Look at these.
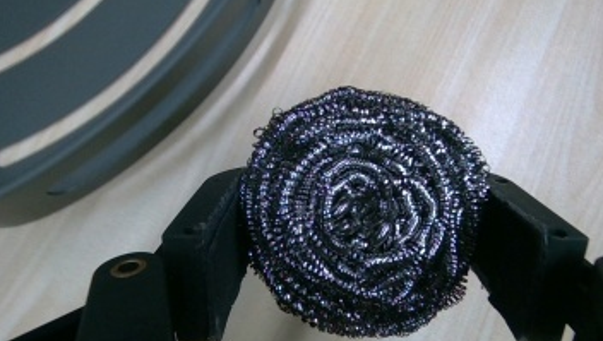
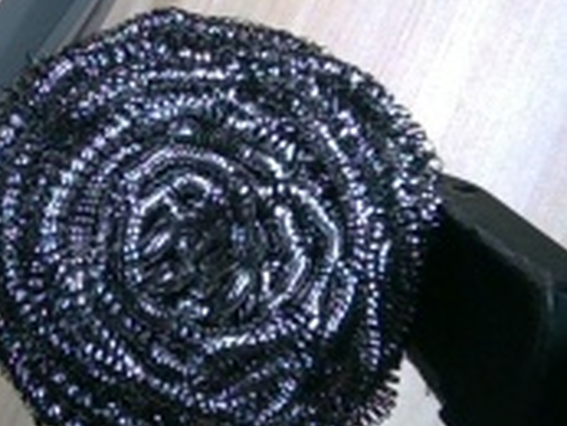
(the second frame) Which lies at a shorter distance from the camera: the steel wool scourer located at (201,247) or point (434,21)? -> the steel wool scourer located at (201,247)
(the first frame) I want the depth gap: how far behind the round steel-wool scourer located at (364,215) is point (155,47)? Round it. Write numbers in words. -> nine centimetres
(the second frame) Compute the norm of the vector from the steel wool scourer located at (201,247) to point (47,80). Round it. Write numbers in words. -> three centimetres
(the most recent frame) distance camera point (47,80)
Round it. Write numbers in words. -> eight centimetres
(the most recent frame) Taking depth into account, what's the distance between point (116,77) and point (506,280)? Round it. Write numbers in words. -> five centimetres
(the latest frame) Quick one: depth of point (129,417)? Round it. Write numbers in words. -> eight centimetres
